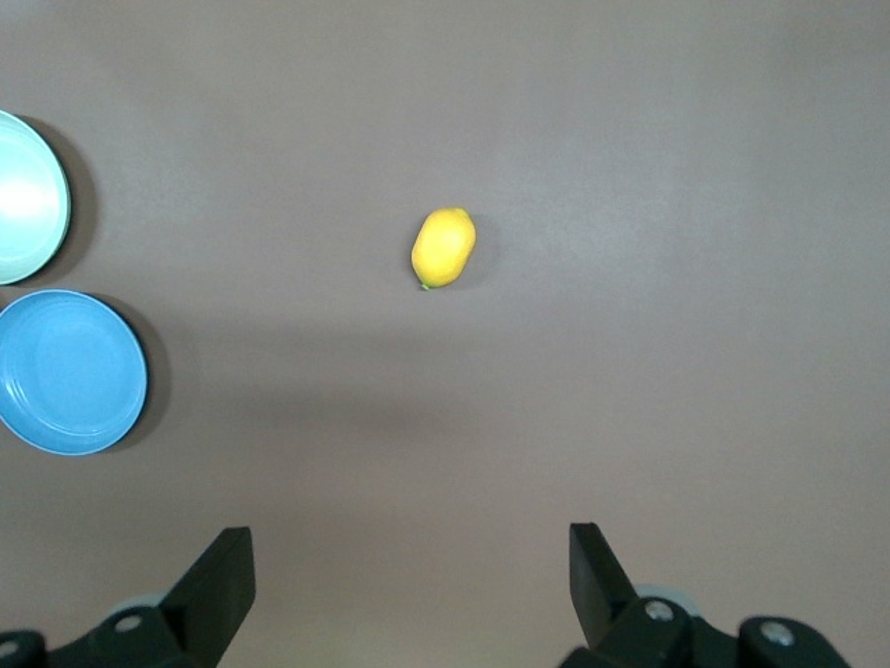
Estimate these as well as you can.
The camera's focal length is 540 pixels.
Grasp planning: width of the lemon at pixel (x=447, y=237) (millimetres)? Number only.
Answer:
55
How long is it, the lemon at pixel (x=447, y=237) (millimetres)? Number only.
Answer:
92
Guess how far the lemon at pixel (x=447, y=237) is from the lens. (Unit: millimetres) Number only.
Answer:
535
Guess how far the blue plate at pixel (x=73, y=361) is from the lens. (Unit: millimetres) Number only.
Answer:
633
